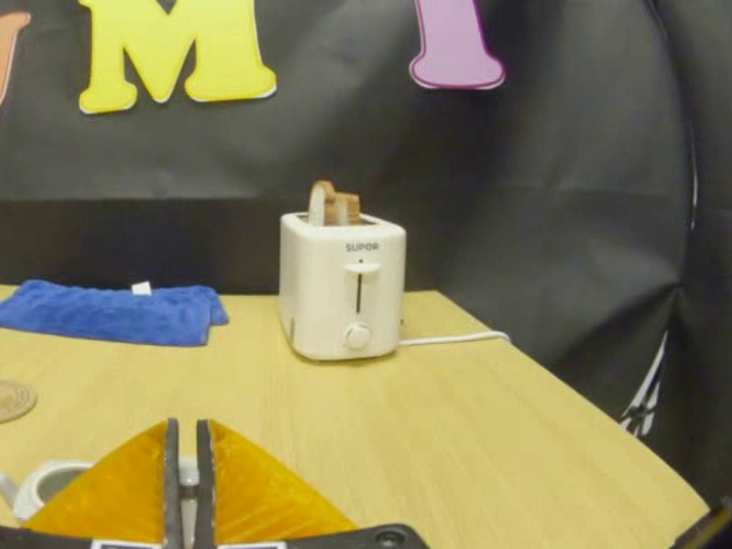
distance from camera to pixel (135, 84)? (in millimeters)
Maybe 587 mm.

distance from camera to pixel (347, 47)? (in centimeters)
The camera is 59.6 cm from pixel (347, 47).

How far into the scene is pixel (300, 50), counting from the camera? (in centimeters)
Maybe 59.7 cm.

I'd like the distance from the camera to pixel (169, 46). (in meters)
0.577 m.

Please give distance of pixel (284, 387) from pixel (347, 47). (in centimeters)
Just about 54.9 cm.

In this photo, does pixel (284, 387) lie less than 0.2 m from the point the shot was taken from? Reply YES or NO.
NO.

